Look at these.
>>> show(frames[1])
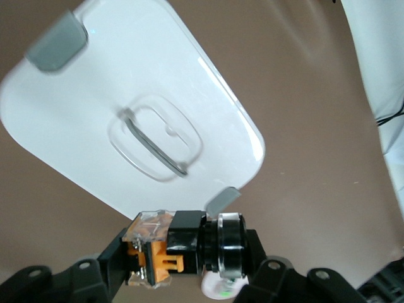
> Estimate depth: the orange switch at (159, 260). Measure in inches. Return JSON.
{"result_in": 4.8}
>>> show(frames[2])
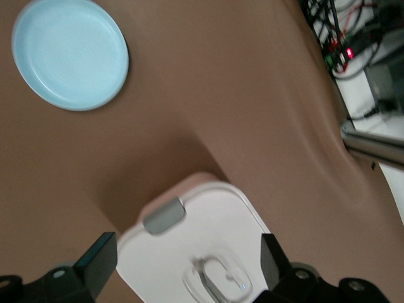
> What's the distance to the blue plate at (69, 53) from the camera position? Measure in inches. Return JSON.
{"result_in": 16.8}
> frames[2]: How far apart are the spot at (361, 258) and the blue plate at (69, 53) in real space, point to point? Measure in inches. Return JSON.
{"result_in": 32.7}
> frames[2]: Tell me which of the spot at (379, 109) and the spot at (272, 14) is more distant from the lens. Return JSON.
{"result": "spot at (379, 109)"}
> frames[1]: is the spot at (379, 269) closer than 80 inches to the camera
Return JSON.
{"result": true}
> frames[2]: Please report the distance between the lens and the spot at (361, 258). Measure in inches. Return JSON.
{"result_in": 25.5}
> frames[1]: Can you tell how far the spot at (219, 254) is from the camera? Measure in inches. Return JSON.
{"result_in": 4.9}
